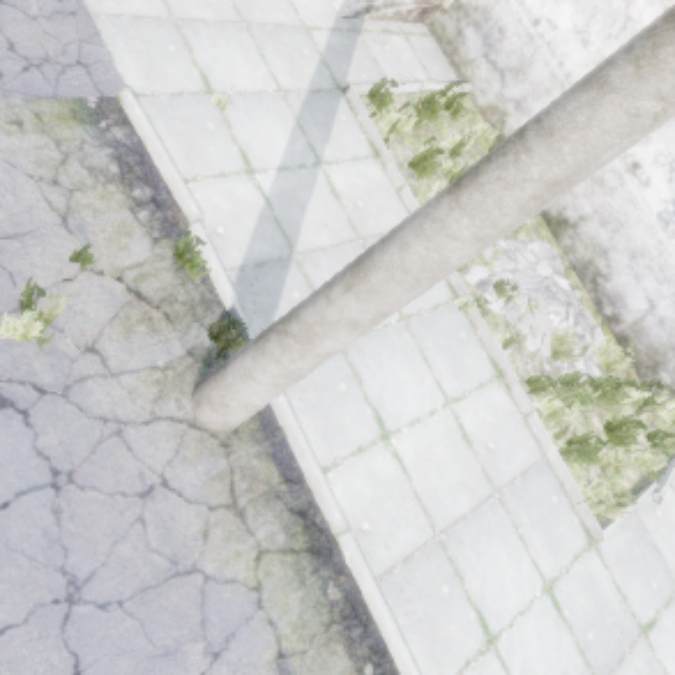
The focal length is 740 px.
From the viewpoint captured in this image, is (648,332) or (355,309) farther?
(648,332)

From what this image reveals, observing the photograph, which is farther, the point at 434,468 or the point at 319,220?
the point at 319,220

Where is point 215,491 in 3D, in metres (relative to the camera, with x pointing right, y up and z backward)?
(-0.95, -1.18, -5.85)

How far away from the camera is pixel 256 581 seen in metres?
5.76

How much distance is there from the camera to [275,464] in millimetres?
6269

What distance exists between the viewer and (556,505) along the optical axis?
320 inches

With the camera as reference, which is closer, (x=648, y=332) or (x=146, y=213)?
(x=146, y=213)

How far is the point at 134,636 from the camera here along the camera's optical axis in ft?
16.7

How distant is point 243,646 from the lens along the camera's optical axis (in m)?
5.50

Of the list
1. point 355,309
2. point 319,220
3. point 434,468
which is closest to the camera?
point 355,309

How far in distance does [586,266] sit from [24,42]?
757 centimetres

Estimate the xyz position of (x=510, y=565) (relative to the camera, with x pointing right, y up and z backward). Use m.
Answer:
(1.67, -2.17, -7.36)

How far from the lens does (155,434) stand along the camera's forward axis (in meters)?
5.75

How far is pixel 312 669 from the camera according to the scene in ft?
18.8

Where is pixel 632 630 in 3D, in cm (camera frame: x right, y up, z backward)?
(306, -301, -800)

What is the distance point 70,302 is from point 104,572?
6.65 feet

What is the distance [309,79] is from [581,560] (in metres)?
6.23

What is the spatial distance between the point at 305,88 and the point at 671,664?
752cm

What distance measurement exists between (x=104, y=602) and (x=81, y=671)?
1.37 ft

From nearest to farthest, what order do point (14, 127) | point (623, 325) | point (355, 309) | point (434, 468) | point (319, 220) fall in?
point (355, 309), point (14, 127), point (434, 468), point (319, 220), point (623, 325)

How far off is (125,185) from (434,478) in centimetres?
399

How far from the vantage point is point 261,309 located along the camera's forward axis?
22.5 feet

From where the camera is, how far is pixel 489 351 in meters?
8.50
